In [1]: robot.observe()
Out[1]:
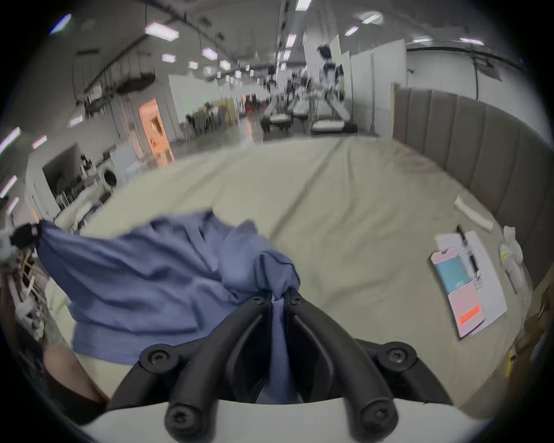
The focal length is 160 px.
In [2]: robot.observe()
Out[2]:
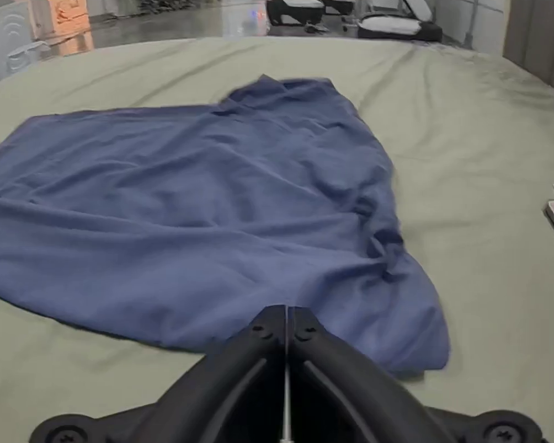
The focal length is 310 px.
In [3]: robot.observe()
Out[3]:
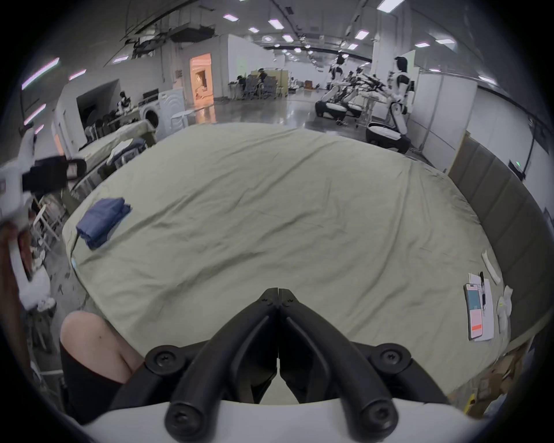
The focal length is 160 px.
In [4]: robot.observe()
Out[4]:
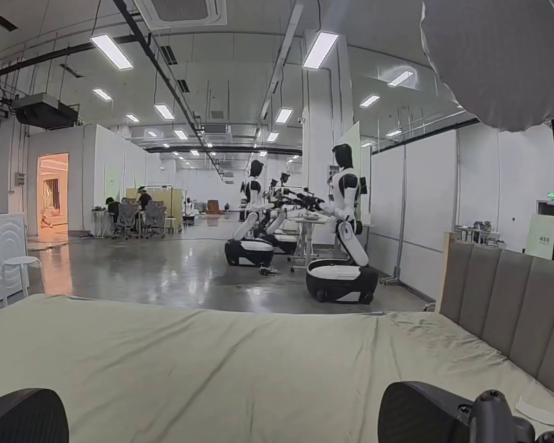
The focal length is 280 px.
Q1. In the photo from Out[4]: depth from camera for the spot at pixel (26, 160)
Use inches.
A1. 223.4 in

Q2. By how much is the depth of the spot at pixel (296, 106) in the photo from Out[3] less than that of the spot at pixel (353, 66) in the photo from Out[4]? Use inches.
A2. 103.0 in

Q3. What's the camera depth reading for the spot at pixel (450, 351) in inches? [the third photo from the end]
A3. 7.3 in

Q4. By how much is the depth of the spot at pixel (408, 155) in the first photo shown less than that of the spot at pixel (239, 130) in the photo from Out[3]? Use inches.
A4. 11.6 in

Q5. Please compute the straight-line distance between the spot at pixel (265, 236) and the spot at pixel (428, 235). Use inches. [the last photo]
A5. 116.2 in

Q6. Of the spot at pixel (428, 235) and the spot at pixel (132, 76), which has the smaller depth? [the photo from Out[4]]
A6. The spot at pixel (428, 235)

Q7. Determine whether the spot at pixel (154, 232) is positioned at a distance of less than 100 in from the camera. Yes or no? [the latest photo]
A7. No

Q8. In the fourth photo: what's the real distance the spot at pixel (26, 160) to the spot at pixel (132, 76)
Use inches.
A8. 160.1 in

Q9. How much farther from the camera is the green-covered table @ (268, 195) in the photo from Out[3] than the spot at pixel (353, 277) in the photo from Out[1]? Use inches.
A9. 8.3 in

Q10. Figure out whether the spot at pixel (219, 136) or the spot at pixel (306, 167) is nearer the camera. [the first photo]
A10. The spot at pixel (306, 167)

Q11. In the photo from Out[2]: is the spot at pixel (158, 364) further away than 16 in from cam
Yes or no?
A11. No

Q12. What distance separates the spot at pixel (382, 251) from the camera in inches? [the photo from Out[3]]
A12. 12.4 in

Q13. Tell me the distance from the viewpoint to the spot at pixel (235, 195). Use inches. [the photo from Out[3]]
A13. 16.7 in

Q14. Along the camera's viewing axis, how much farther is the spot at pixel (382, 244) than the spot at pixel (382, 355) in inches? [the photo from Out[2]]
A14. 2.6 in

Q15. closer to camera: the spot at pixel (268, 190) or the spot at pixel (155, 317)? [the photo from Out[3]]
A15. The spot at pixel (155, 317)

